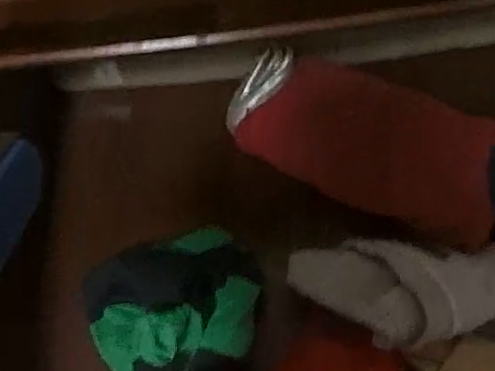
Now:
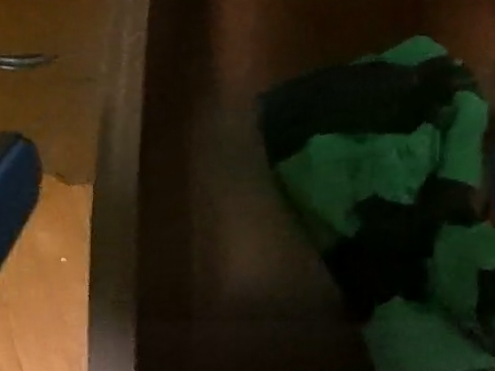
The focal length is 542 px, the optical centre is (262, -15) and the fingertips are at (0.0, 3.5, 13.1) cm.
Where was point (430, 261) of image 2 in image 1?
out of view
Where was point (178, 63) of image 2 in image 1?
[21, 242]
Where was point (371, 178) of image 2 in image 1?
[138, 345]
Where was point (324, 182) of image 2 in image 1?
[112, 344]
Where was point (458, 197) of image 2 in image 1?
[204, 364]
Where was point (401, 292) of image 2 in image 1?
out of view
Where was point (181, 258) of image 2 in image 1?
out of view
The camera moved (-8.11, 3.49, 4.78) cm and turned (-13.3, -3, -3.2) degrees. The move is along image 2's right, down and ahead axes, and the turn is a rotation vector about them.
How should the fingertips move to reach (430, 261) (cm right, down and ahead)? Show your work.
Same point in image 1: out of view, so can't triangulate
Depth by eye ≈ 14.0 cm
Right of the camera ≈ 5.0 cm
Down from the camera ≈ 8.2 cm
From the fingertips = (right, down, depth) - fingertips = (5.0, 8.2, 14.0) - (0.0, 3.5, 13.1) = (5.0, 4.7, 0.9) cm
Between the fingers? no
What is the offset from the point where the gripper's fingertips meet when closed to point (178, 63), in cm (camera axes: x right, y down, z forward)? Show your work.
Same point in image 1: (21, 242)
Lens distortion: too large to triangulate
Depth by eye ≈ 21.1 cm
Right of the camera = (x - centre x) × depth / focal length = (178 - 262) × 21.1 / 542 = -3.3 cm
Down from the camera = (y - centre y) × depth / focal length = (63 - (-15)) × 21.1 / 542 = 3.0 cm
From the fingertips = (right, down, depth) - fingertips = (-3.3, 3.0, 21.1) - (0.0, 3.5, 13.1) = (-3.3, -0.5, 8.0) cm
Between the fingers? no
